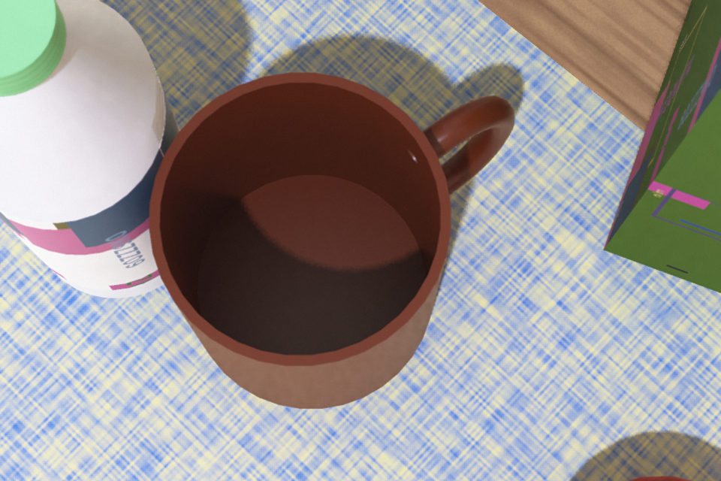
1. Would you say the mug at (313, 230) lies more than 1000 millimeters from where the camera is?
Nope
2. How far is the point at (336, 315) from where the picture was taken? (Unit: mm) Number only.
517
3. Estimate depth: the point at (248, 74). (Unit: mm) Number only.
541
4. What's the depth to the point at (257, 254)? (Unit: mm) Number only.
522
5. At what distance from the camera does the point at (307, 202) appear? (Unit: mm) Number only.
526
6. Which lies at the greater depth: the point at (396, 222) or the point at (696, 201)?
point at (396, 222)
